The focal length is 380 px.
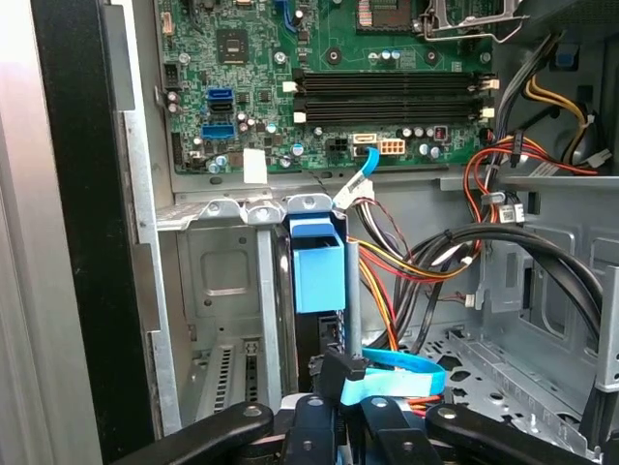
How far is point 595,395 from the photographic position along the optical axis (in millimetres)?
202

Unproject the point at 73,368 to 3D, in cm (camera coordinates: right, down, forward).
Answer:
(-19.0, 10.5, 30.4)

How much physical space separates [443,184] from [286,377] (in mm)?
214

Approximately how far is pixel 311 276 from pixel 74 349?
0.817ft

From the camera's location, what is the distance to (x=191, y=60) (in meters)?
0.266

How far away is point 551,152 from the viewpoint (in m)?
0.326

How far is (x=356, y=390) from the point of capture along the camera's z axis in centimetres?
12.9

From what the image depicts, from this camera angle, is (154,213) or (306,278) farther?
(306,278)

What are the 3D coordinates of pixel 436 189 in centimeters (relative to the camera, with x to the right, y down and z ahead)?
(10.6, -4.0, 31.9)

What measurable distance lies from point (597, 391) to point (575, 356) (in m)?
0.039

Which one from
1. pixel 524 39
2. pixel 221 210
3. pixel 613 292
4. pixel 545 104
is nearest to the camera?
pixel 221 210

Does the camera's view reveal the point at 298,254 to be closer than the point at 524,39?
Yes

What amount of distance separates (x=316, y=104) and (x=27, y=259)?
0.806 feet

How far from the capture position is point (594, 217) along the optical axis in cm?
21.7

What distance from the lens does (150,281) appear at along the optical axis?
0.135 meters

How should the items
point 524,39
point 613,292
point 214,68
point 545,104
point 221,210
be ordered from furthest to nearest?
point 545,104 → point 524,39 → point 214,68 → point 613,292 → point 221,210

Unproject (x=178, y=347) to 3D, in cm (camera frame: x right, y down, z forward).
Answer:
(-8.7, 7.3, 25.3)

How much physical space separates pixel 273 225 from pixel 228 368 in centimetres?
15.7

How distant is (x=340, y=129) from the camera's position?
0.939ft

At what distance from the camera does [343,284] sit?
15.7cm

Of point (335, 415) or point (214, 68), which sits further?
point (214, 68)

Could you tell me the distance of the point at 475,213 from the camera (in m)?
0.297

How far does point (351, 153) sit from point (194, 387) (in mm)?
201
